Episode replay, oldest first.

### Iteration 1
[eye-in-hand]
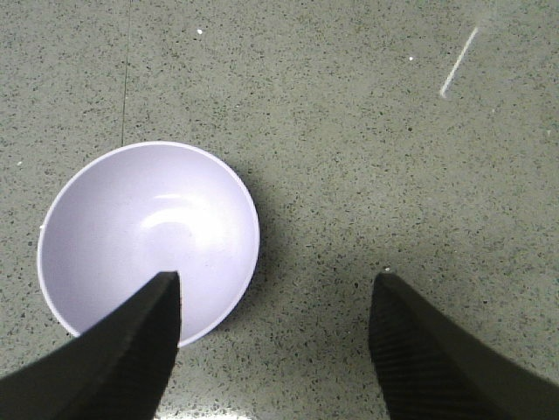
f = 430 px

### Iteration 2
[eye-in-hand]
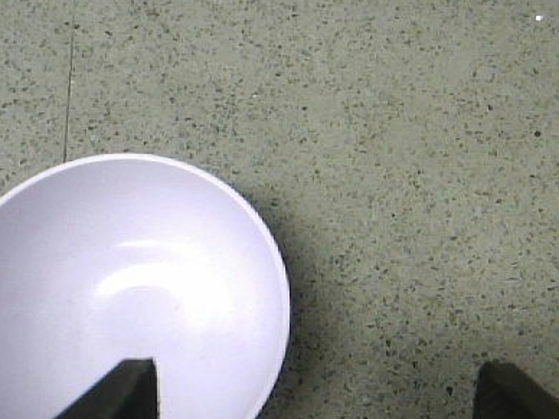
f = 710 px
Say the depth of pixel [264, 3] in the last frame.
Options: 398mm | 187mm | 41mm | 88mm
398mm
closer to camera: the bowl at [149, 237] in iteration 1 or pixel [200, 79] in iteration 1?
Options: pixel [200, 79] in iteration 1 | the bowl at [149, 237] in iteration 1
the bowl at [149, 237] in iteration 1
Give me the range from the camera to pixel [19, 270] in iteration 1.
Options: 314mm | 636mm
314mm
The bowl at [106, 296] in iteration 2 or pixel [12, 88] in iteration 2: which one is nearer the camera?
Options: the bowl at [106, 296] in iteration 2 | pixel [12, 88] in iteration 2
the bowl at [106, 296] in iteration 2
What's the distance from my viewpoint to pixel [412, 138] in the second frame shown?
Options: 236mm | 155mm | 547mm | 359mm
359mm
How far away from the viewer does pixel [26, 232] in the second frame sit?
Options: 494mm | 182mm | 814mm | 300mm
300mm
